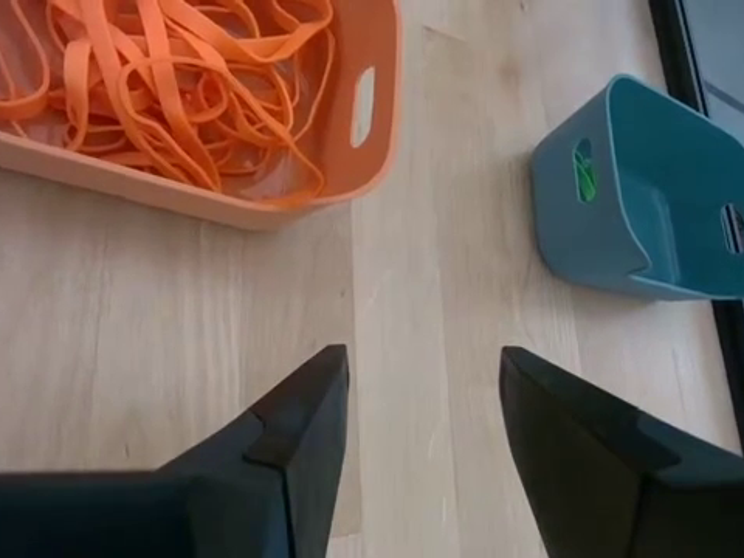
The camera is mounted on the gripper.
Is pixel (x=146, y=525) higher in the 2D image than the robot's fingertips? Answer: No.
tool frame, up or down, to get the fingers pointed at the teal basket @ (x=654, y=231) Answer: It's down.
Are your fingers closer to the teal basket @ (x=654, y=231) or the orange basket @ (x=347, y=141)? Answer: The answer is the orange basket.
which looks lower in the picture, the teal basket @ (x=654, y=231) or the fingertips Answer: The fingertips are lower in the picture.
